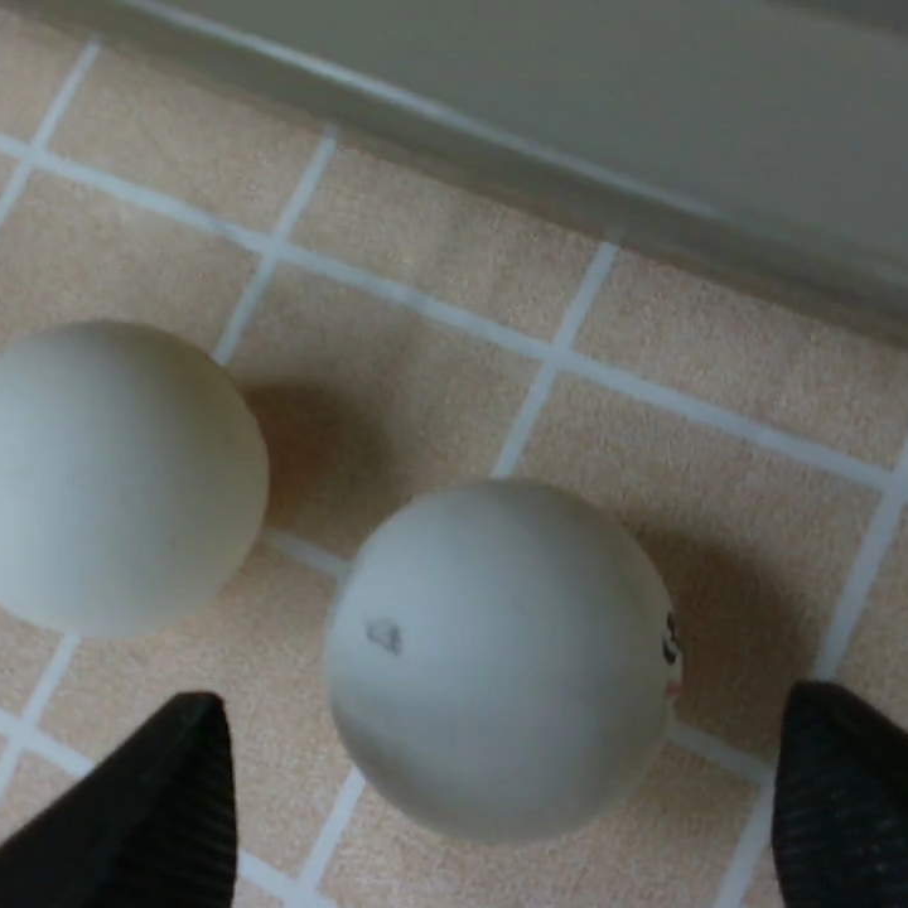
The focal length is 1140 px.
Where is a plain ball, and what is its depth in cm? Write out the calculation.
Location: (98, 477)
Endpoints: (24, 340), (176, 618)
Apparent size = √((176 - 24)² + (618 - 340)²) = 317 px
True size ≈ 3.8 cm
Depth = focal length · true size / apparent size = 1140 · 3.8 / 317 = 13.7 cm
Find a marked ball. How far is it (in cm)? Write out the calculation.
Location: (502, 655)
Endpoints: (465, 484), (539, 840)
Apparent size = √((539 - 465)² + (840 - 484)²) = 364 px
True size ≈ 3.8 cm
Depth = focal length · true size / apparent size = 1140 · 3.8 / 364 = 11.9 cm
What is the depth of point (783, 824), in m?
0.113
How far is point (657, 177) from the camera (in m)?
0.066
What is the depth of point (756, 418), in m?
0.152
